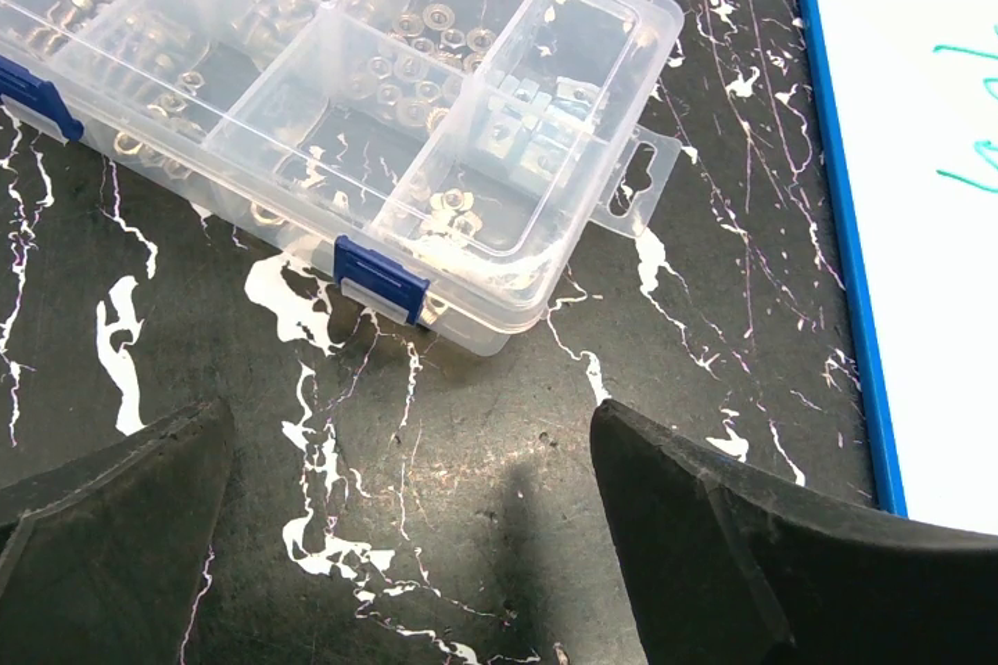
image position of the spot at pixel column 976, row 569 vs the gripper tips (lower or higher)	Lower.
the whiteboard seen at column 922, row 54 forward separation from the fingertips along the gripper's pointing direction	0.187 m.
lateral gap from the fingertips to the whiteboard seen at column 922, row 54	0.228 m right.
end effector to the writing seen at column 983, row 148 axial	0.139 m.
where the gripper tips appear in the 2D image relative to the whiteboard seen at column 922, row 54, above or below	Below.
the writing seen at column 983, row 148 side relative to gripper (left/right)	Right.
